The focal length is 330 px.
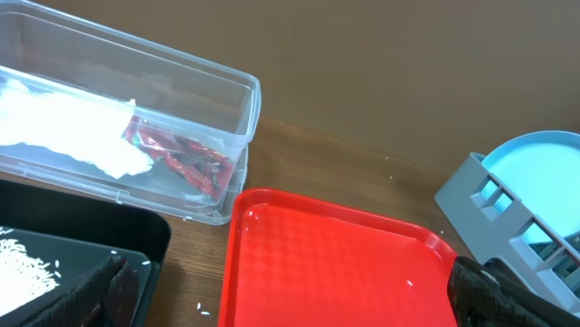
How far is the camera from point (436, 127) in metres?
0.658

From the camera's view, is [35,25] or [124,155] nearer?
[124,155]

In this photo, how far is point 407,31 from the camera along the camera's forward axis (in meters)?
0.557

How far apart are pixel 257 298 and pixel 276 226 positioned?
0.096 meters

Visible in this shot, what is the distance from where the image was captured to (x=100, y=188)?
12.79 inches

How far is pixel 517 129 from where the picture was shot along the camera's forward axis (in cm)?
67.3

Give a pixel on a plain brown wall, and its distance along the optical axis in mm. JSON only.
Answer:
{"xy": [393, 45], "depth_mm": 568}

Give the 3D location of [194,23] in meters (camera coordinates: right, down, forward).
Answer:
(-0.157, -0.230, 0.533)

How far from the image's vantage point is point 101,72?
1.425ft

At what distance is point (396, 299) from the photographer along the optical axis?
13.54 inches

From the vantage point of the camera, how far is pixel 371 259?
0.384 m

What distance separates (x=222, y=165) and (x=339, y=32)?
353 millimetres

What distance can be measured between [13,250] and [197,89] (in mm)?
281

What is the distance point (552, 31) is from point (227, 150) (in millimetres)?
629

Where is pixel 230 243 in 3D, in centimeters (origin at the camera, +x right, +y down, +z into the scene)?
(-5.6, 7.5, 30.8)

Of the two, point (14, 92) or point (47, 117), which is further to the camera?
point (47, 117)

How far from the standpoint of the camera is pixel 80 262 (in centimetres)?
25.8

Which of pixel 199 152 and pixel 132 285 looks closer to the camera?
pixel 132 285
